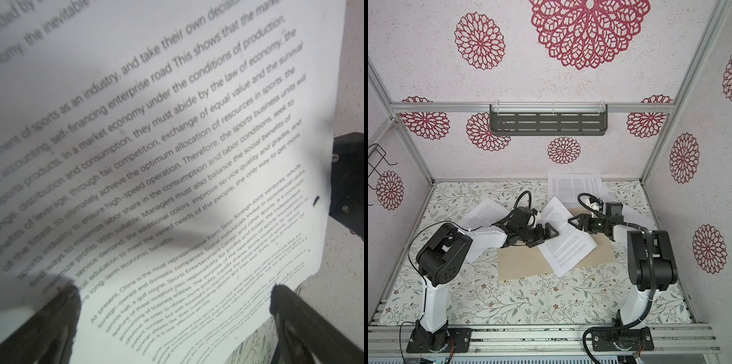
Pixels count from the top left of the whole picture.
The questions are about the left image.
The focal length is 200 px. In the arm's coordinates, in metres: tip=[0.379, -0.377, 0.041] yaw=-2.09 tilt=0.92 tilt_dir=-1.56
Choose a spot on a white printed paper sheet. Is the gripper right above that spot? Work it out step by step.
White printed paper sheet: at (156, 126)
Where the gripper would land: (138, 277)
Error right in the picture ≈ -0.011 m, ignoring height (the point only appears right of the landing spot because of the viewpoint)
Error up in the picture ≈ 0.072 m
Picture right, in the arm's axes = (cos(yaw), sin(yaw)) = (cos(-2.09), sin(-2.09)) = (-0.496, -0.868)
Picture up, in the arm's axes = (-sin(yaw), cos(yaw)) = (0.868, -0.496)
Move = error right · picture right + error up · picture up = -0.011 · (-0.496, -0.868) + 0.072 · (0.868, -0.496) = (0.068, -0.026) m
Goal = tip + move = (0.379, -0.377) + (0.068, -0.026) = (0.447, -0.403) m
Length of the move = √(0.068² + (-0.026)²) = 0.073 m
Lined up (within 0.02 m)? 0.073 ≥ 0.02, so no
